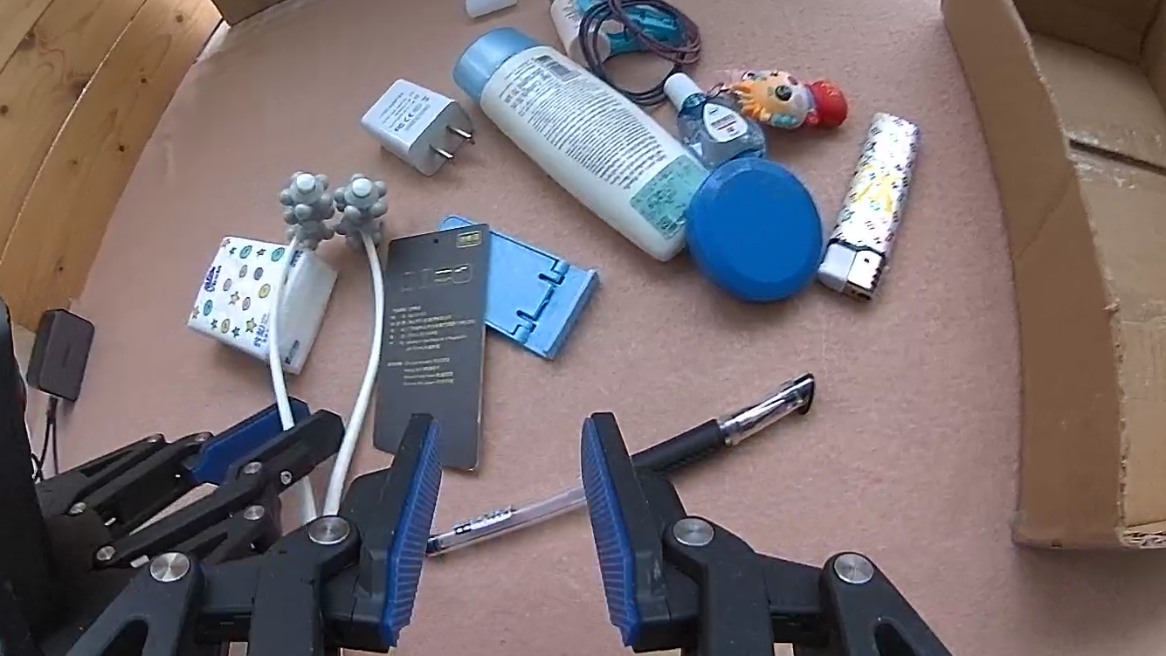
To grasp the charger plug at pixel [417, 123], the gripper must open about 36mm.
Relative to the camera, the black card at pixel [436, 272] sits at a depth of 225mm.
